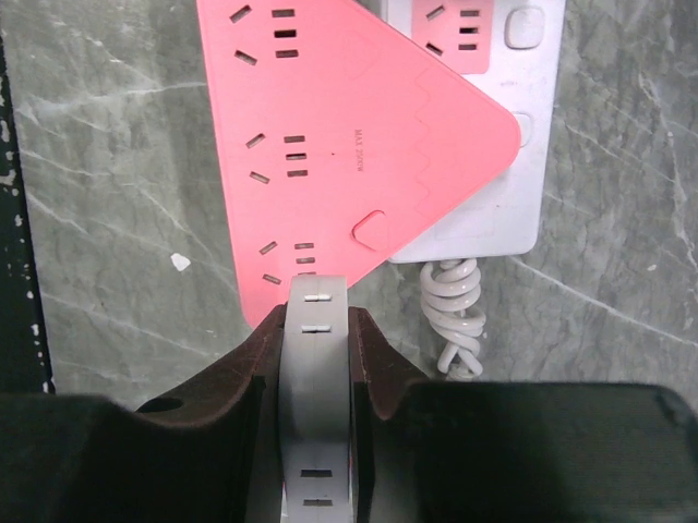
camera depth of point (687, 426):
0.032m
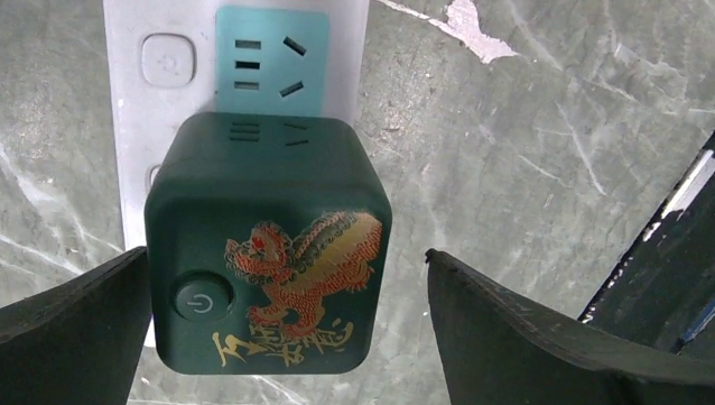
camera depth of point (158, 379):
0.234m
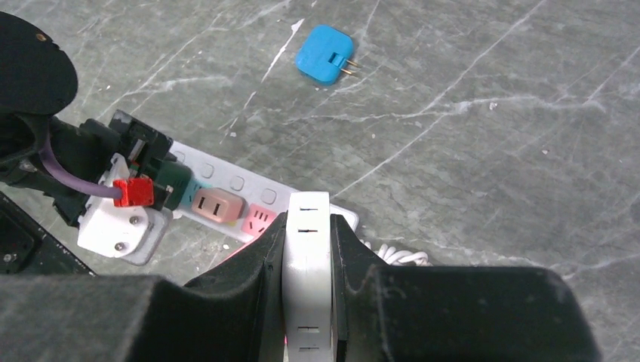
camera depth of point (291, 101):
0.416m
